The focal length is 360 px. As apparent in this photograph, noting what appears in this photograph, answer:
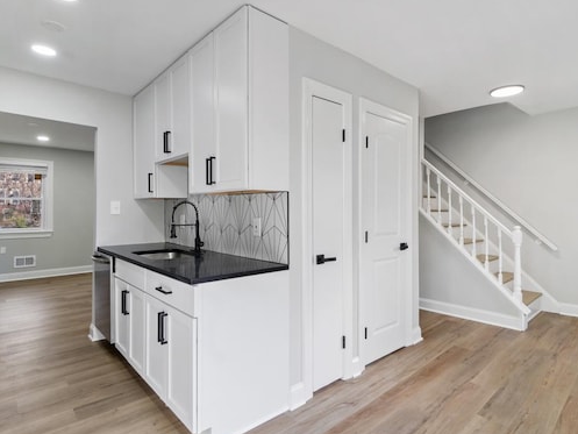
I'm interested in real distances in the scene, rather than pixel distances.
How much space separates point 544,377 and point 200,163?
9.56ft

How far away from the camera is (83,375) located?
8.92ft

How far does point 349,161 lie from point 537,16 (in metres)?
1.40

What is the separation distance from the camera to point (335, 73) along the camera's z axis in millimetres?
2483

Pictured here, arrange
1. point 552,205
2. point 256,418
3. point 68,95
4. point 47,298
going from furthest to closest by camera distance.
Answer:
point 47,298
point 552,205
point 68,95
point 256,418

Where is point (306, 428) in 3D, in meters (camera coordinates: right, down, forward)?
(0.10, 1.18, 1.96)

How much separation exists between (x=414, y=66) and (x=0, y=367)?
3.97m

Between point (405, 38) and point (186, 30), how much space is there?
4.69 ft

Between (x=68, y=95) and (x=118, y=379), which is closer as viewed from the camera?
(x=118, y=379)

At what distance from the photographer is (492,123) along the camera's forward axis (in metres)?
4.44

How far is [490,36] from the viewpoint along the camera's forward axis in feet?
7.52

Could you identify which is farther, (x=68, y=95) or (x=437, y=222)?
(x=437, y=222)

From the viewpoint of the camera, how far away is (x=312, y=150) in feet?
7.58

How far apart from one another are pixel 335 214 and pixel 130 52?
1.89m

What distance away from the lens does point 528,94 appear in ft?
11.2

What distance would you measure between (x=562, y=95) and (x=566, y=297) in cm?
227

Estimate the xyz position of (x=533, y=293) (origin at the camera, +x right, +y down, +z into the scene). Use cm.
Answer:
(286, 90, 394)

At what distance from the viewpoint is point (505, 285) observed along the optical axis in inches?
147

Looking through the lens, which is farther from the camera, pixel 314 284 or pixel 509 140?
pixel 509 140

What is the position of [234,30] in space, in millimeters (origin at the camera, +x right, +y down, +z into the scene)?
(-309, -1080, 2116)

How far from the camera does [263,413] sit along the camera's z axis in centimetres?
203

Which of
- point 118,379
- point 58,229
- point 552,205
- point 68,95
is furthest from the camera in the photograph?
point 58,229

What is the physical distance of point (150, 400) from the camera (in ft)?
7.59
